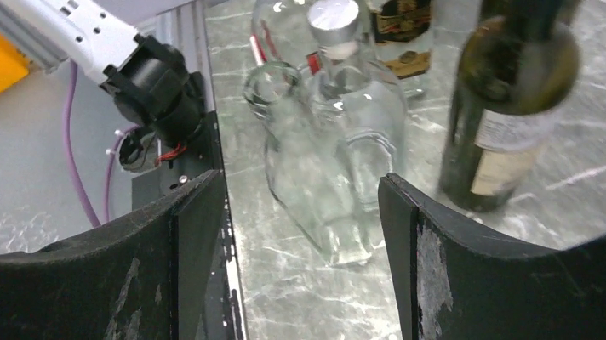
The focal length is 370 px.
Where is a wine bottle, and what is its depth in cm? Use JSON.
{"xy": [517, 70], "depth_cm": 22.0}
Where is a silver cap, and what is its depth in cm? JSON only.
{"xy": [332, 14], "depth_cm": 23.5}
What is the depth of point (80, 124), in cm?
57.2
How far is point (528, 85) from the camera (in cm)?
22.0
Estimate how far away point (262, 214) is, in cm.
42.8
